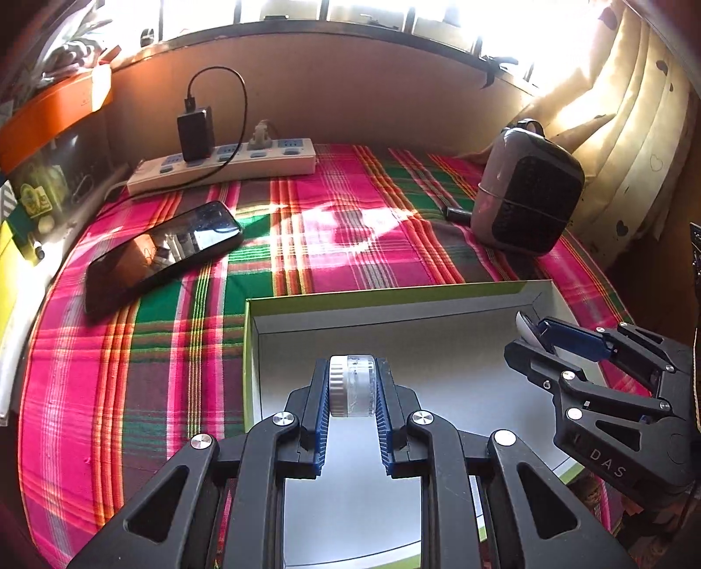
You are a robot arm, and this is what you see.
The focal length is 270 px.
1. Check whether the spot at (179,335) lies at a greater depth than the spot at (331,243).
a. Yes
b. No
b
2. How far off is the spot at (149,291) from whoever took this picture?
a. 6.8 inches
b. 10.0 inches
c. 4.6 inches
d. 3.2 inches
a
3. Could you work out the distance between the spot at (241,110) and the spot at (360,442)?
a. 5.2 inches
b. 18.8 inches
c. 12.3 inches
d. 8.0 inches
b
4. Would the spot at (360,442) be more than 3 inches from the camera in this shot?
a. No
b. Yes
b
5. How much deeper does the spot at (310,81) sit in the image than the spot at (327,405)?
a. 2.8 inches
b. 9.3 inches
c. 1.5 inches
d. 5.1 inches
b
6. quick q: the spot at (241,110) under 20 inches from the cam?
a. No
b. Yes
b
